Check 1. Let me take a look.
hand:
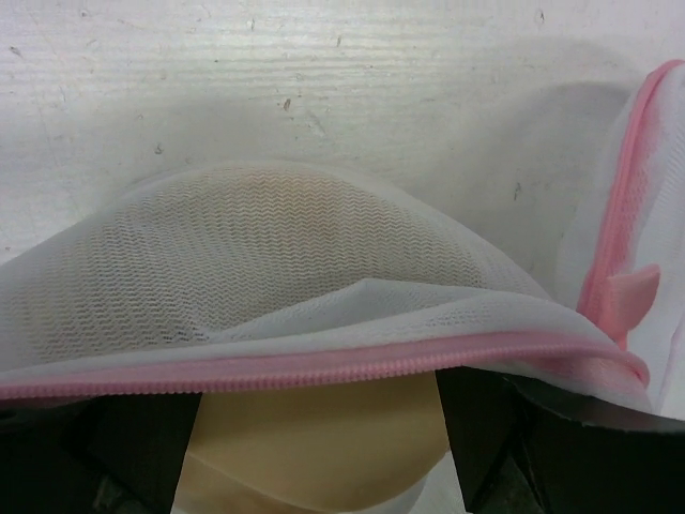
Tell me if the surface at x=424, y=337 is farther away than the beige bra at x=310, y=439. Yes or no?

No

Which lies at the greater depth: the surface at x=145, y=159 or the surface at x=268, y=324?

The surface at x=145, y=159 is more distant.

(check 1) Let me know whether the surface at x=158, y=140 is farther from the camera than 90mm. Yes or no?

Yes

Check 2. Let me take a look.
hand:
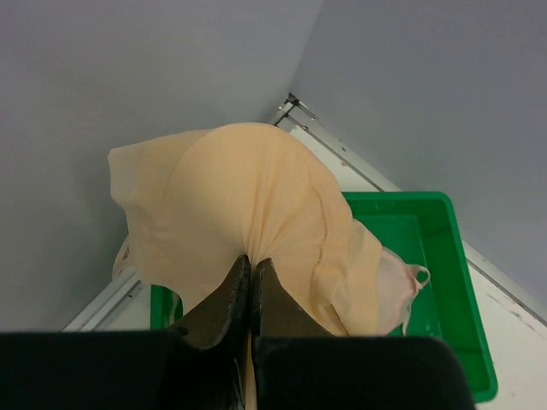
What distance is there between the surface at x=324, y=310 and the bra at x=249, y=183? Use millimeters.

~61mm

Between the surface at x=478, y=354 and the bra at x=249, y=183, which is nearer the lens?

The bra at x=249, y=183.

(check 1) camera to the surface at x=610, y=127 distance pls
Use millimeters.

Roughly 176mm from the viewpoint.

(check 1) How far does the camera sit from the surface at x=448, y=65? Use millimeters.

It's roughly 149mm from the lens.

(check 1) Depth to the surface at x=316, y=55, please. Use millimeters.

Approximately 136mm.

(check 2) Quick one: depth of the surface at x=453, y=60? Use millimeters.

Roughly 335mm from the viewpoint.

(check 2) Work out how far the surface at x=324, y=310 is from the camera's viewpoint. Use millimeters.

Roughly 138mm from the viewpoint.

